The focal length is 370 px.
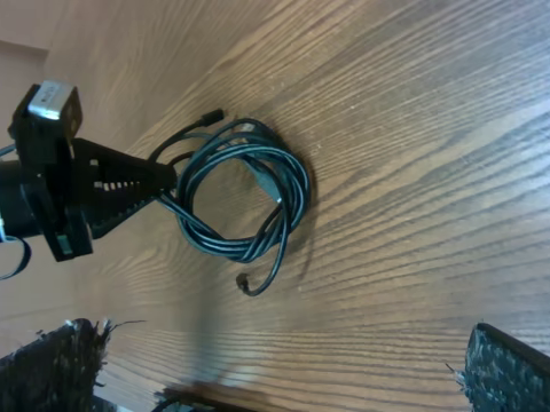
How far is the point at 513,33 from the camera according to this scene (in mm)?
194

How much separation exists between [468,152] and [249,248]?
18.0cm

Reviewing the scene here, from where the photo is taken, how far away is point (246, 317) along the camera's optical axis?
0.392 metres

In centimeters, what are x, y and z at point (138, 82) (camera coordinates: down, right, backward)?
(-17.9, -19.8, -54.3)

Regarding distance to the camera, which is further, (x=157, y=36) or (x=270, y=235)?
(x=157, y=36)

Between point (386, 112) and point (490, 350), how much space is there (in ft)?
0.655

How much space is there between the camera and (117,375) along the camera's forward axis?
71.7 cm

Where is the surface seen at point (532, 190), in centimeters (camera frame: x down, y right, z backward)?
(-0.8, 13.9, -19.4)

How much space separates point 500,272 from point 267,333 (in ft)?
0.750

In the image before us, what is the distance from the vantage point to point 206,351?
0.460 meters

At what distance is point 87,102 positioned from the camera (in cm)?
71.4

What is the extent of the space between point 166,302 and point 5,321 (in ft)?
1.566

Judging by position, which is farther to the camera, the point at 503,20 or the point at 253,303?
the point at 253,303

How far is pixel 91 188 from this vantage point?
0.882 feet

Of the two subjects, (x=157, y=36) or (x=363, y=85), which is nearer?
(x=363, y=85)

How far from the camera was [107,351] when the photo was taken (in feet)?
2.448

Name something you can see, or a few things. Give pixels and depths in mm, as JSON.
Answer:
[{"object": "coil", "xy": [245, 200], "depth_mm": 377}]

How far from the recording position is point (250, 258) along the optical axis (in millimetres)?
316
